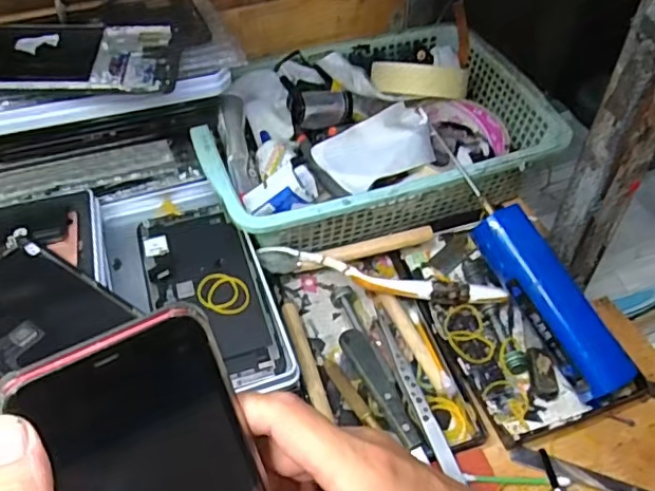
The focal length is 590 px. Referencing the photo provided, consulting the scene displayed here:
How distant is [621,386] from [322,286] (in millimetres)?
210

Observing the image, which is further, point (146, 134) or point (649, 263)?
point (649, 263)

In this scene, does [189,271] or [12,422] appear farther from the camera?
[189,271]

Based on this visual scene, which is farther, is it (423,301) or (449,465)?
(423,301)

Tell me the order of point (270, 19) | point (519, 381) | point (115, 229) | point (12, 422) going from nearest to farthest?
point (12, 422), point (519, 381), point (115, 229), point (270, 19)

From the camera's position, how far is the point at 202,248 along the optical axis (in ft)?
1.395

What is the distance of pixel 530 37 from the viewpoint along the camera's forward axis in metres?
0.750

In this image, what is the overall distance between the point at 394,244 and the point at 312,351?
4.08 inches

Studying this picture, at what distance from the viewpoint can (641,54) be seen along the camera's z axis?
0.309m

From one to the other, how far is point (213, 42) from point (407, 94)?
0.162m

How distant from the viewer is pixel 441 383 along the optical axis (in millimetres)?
376

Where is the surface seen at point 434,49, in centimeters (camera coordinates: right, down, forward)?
(9.8, -17.9, 54.3)

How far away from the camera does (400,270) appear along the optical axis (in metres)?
0.441

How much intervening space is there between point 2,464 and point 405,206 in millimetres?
315

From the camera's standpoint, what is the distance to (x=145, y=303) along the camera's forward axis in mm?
395

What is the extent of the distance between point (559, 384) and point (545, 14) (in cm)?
51.0

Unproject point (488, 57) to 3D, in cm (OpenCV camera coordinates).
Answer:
(14.0, -16.3, 51.6)

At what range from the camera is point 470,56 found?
532 millimetres

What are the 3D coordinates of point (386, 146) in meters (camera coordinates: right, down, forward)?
(0.045, -0.075, 0.453)

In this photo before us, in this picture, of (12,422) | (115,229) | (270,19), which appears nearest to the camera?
(12,422)

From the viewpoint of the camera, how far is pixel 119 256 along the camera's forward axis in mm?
422

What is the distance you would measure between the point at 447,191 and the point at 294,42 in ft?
0.620

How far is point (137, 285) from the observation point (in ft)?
1.328
